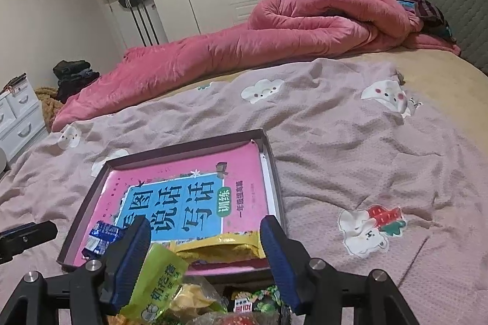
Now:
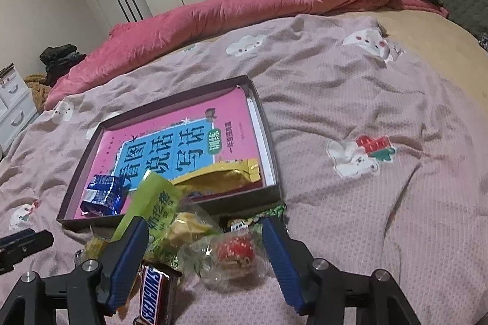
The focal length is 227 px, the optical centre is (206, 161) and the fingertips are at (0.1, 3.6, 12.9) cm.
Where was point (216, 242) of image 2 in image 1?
[220, 319]
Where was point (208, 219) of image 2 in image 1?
[213, 292]
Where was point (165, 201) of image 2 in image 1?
[171, 272]
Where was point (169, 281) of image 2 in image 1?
out of view
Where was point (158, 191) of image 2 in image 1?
[164, 265]
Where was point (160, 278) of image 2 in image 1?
out of view
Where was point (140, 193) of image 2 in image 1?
[146, 266]
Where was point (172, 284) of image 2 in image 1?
out of view
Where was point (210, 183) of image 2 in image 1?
[218, 254]
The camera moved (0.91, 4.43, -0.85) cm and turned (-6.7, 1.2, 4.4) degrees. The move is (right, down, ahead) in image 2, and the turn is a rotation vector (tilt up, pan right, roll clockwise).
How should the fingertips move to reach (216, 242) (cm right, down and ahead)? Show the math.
Match in image 1: (220, 319)
Lens distortion: too large to triangulate
Depth by eye ≈ 17.0 cm
Right of the camera ≈ 0.8 cm
Down from the camera ≈ 6.3 cm
From the fingertips = (right, down, depth) − fingertips = (0.8, 6.3, 17.0) − (0.1, 3.6, 12.9) = (0.7, 2.7, 4.1) cm
Between the fingers? no
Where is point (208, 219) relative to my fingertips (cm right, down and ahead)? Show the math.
Match in image 1: (213, 292)
Lens distortion: too large to triangulate
Depth by eye ≈ 20.4 cm
Right of the camera = (x − centre x) × depth / focal length = (208 − 206) × 20.4 / 227 = 0.2 cm
Down from the camera = (y − centre y) × depth / focal length = (219 − 161) × 20.4 / 227 = 5.2 cm
From the fingertips = (right, down, depth) − fingertips = (0.2, 5.2, 20.4) − (0.1, 3.6, 12.9) = (0.1, 1.6, 7.5) cm
Between the fingers? no
